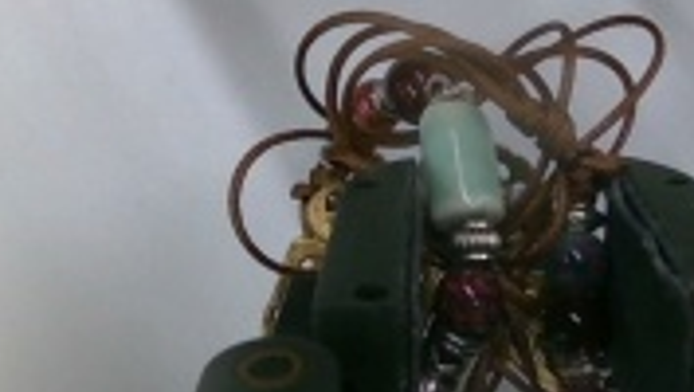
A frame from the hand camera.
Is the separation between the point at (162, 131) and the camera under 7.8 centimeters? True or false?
false
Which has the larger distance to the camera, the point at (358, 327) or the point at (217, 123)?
the point at (217, 123)
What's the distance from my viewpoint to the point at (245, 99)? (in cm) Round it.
about 16 centimeters
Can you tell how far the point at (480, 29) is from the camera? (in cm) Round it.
about 15 centimeters
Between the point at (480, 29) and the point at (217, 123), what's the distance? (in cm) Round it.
about 5 centimeters
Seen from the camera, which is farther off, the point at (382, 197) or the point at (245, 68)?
the point at (245, 68)
